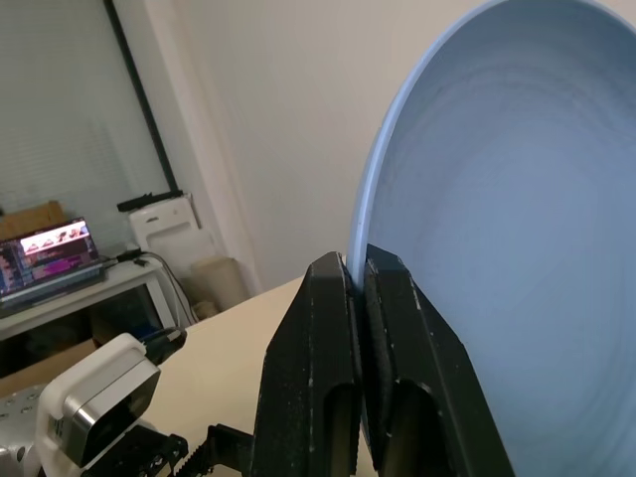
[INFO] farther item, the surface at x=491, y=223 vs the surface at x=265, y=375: The surface at x=491, y=223.
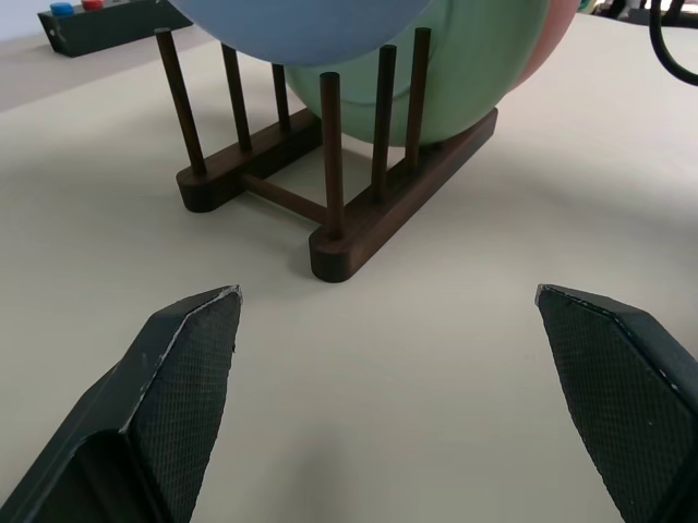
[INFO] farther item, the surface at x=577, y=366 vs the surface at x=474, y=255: The surface at x=474, y=255.
